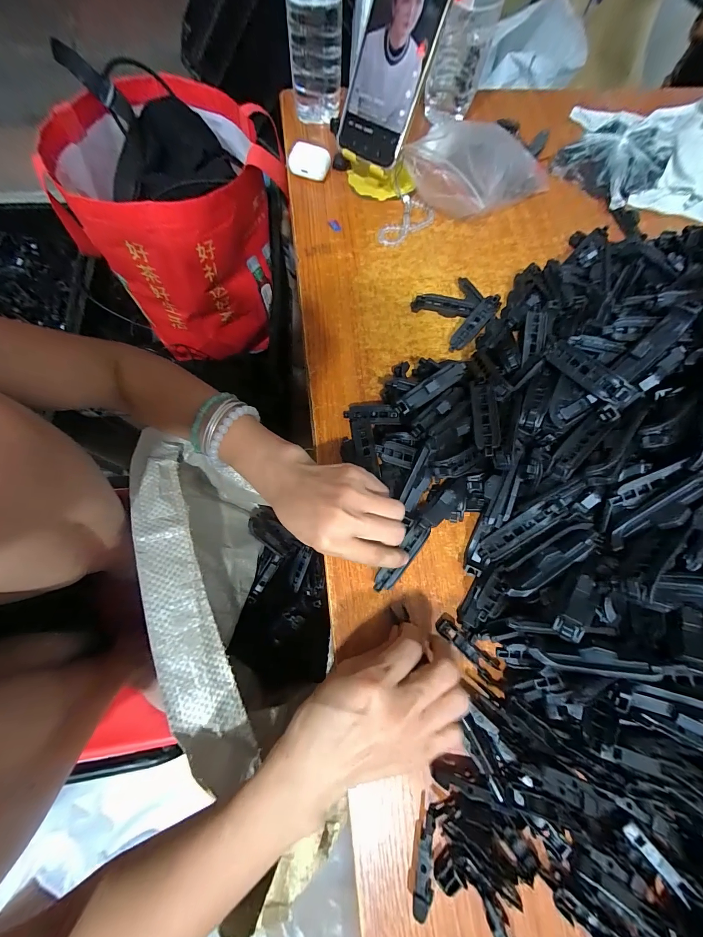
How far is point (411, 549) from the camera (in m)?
0.259
